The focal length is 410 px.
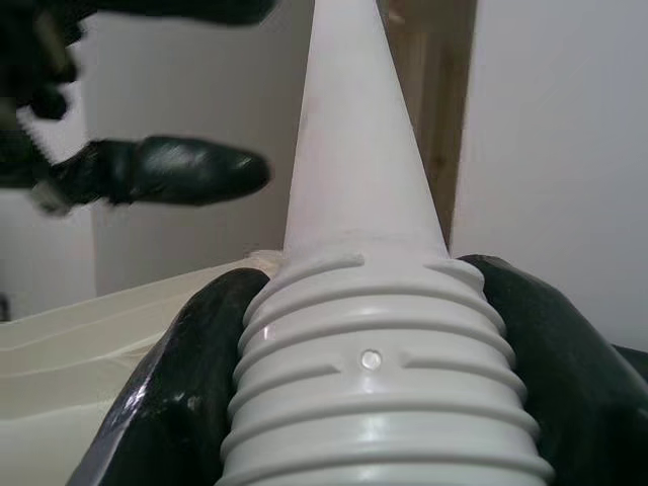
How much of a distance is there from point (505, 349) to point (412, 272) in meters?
0.02

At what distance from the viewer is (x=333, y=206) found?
0.251ft

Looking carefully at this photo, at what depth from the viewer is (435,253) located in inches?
2.85

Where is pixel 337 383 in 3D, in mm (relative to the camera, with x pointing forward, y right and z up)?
(56, 2, -20)

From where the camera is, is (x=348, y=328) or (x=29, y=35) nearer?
(x=348, y=328)

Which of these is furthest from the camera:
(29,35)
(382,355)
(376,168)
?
(29,35)

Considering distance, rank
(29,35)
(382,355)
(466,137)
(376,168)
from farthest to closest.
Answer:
(466,137)
(29,35)
(376,168)
(382,355)

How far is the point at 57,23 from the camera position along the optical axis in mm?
123

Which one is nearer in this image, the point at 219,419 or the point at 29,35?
the point at 219,419

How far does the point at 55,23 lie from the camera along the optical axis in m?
0.12

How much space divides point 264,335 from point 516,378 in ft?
0.13

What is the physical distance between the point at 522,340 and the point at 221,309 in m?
0.05

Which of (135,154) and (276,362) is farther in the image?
(135,154)

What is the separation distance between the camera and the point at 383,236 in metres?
0.07

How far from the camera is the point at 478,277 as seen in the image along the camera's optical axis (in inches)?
2.80

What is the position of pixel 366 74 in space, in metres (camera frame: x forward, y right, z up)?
(0.100, 0.011, 0.040)

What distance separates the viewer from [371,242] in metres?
0.07

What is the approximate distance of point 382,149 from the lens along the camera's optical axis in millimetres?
83

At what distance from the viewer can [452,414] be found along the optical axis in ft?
0.18

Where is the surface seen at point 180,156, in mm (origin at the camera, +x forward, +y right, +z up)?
(135, -47, 26)
